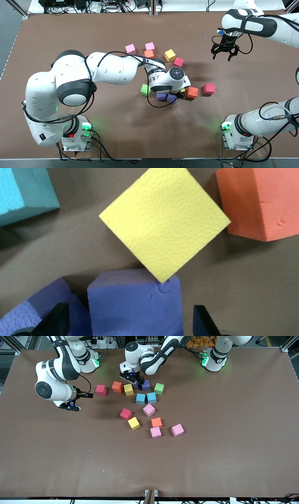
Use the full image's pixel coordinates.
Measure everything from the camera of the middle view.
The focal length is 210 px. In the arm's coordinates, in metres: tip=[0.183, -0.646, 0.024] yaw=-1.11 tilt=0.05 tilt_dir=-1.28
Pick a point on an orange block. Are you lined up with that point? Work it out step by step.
Orange block: pixel (271, 190)
Where the gripper would land: (131, 315)
Error right in the image ~ 0.093 m
Error up in the image ~ 0.092 m
Image right, in the arm's axes = (cos(yaw), sin(yaw)) = (cos(-1.11), sin(-1.11)) = (0.445, -0.896)
Image up, in the arm's axes = (-sin(yaw), cos(yaw)) = (0.896, 0.445)
Move = error right * image right + error up * image up = 0.093 * (0.445, -0.896) + 0.092 * (0.896, 0.445) = (0.124, -0.042) m
Goal = tip + move = (0.183, -0.646) + (0.124, -0.042) = (0.307, -0.688) m
Length of the move = sqrt(0.124**2 + (-0.042)**2) = 0.131 m
Lined up (within 0.02 m)? 0.131 >= 0.02, so no
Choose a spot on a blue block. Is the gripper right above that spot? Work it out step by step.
Blue block: pixel (1, 174)
Where the gripper would land: (131, 315)
Error right in the image ~ -0.075 m
Error up in the image ~ 0.104 m
Image right, in the arm's axes = (cos(yaw), sin(yaw)) = (cos(-1.11), sin(-1.11)) = (0.445, -0.896)
Image up, in the arm's axes = (-sin(yaw), cos(yaw)) = (0.896, 0.445)
Move = error right * image right + error up * image up = -0.075 * (0.445, -0.896) + 0.104 * (0.896, 0.445) = (0.060, 0.113) m
Goal = tip + move = (0.183, -0.646) + (0.060, 0.113) = (0.243, -0.533) m
Length of the move = sqrt(0.060**2 + 0.113**2) = 0.128 m
Lined up (within 0.02 m)? 0.128 >= 0.02, so no
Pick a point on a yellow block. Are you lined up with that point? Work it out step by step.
Yellow block: pixel (164, 215)
Where the gripper would land: (131, 315)
Error right in the image ~ 0.023 m
Error up in the image ~ 0.078 m
Image right, in the arm's axes = (cos(yaw), sin(yaw)) = (cos(-1.11), sin(-1.11)) = (0.445, -0.896)
Image up, in the arm's axes = (-sin(yaw), cos(yaw)) = (0.896, 0.445)
Move = error right * image right + error up * image up = 0.023 * (0.445, -0.896) + 0.078 * (0.896, 0.445) = (0.080, 0.014) m
Goal = tip + move = (0.183, -0.646) + (0.080, 0.014) = (0.263, -0.632) m
Length of the move = sqrt(0.080**2 + 0.014**2) = 0.081 m
Lined up (within 0.02 m)? 0.081 >= 0.02, so no
